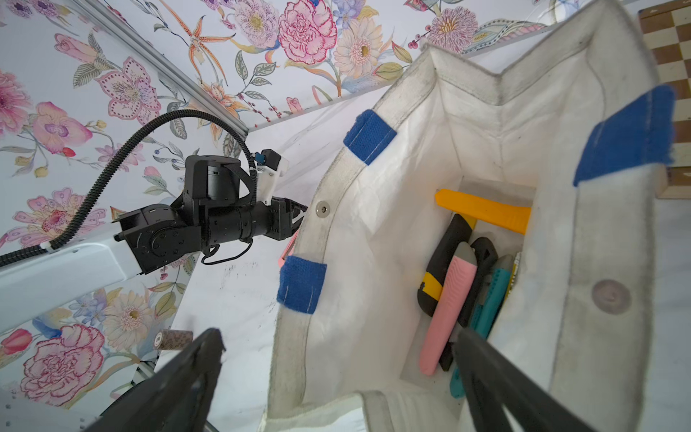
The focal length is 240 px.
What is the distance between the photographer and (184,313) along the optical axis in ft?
2.11

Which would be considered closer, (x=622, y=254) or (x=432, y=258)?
(x=622, y=254)

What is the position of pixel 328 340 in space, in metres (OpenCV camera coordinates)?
(-0.007, 0.104, 0.201)

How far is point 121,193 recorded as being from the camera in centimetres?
63.1

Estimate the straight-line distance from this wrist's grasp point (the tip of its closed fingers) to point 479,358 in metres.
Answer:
0.05

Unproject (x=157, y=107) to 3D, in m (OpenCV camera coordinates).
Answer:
(-0.525, -0.271, 0.701)

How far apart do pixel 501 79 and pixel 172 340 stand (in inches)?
28.21

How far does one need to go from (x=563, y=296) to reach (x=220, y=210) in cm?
37.2

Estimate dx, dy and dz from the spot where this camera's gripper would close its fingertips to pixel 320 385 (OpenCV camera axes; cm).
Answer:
(-1.3, 7.4, 8.6)

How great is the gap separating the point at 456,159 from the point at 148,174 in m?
0.78

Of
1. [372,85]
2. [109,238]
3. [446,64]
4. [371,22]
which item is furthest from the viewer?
[372,85]

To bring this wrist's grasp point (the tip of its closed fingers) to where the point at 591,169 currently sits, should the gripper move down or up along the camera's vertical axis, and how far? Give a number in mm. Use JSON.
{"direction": "up", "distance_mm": 69}

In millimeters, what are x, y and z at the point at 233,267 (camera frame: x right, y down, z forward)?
(-262, 141, 608)

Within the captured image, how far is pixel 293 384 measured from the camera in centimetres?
16.7

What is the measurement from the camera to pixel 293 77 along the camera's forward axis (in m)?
0.67

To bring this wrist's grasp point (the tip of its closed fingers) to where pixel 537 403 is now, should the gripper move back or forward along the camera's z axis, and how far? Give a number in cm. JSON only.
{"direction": "back", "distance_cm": 3.4}

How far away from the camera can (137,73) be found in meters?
0.67

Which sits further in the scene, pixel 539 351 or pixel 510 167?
pixel 510 167

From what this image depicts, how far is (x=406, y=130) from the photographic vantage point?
0.23 meters

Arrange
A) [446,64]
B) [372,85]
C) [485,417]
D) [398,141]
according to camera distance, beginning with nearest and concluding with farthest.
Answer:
[485,417] → [446,64] → [398,141] → [372,85]

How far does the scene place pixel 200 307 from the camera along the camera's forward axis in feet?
2.02

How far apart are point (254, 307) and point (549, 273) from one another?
20.03 inches

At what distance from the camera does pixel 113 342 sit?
61.6 centimetres

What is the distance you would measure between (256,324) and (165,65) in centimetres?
73.0

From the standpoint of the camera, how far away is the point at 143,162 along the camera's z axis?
0.67 metres

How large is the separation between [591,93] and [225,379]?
636 mm

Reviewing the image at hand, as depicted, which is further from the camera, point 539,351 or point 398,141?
point 398,141
